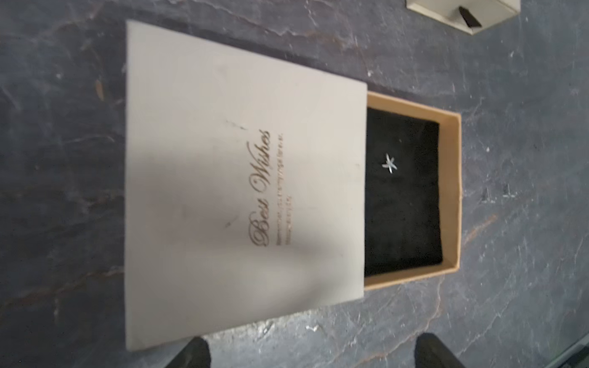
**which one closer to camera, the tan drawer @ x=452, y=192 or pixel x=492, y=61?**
The tan drawer @ x=452, y=192

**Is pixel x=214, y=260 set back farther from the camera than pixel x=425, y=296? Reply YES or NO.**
NO

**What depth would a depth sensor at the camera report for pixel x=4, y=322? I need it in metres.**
0.099 m

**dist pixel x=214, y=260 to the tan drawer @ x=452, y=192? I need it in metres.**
0.164 m

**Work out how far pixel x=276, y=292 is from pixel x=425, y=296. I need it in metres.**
0.142 m

